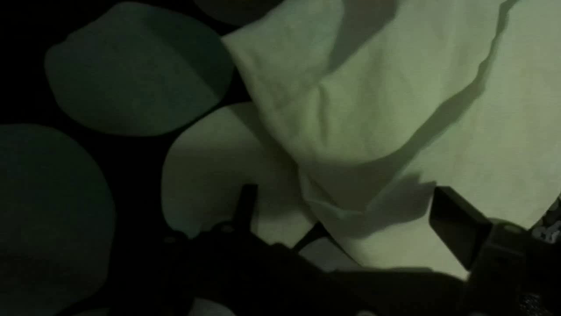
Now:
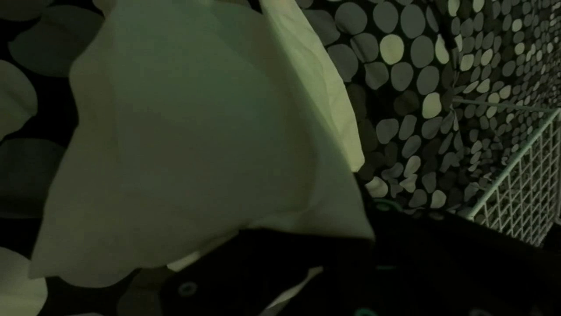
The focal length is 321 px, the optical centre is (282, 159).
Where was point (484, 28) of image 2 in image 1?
out of view
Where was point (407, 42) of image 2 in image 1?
out of view
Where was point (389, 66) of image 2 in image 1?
out of view
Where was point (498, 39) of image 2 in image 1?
out of view
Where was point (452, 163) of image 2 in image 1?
out of view
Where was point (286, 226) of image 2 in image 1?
on the gripper
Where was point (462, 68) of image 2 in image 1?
out of view
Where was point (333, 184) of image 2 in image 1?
on the gripper
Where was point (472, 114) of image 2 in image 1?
out of view
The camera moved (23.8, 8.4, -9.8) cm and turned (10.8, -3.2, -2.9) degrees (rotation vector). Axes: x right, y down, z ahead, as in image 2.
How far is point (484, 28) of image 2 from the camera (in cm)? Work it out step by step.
In image 1: out of view, so can't triangulate
Estimated depth: about 53.6 cm
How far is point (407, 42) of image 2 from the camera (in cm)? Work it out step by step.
In image 1: out of view, so can't triangulate
Estimated depth: about 43.5 cm
